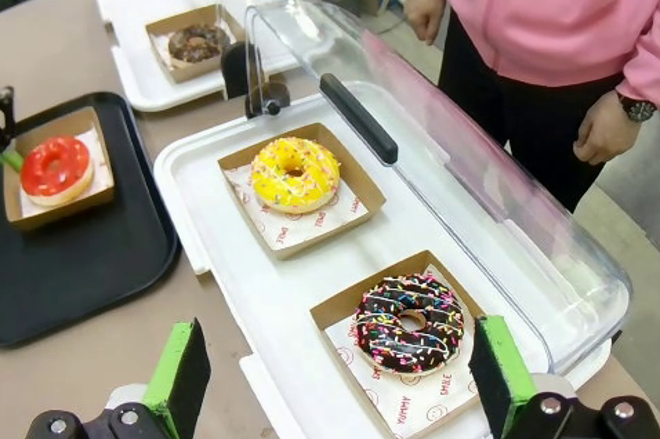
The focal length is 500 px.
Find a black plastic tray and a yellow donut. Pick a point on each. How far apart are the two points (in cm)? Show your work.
Black plastic tray: pixel (43, 279), depth ≈ 44.2 cm
Yellow donut: pixel (294, 171), depth ≈ 53.4 cm
Difference in the image plane ≈ 28.8 cm
Depth difference = 53.4 - 44.2 = 9.2 cm
Straight-line distance = √(difference in the image plane² + depth difference²) = √(28.8² + 9.2²) = 30.2 cm
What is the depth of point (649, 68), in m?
0.519
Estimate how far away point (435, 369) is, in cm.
38.9
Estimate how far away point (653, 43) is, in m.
0.506
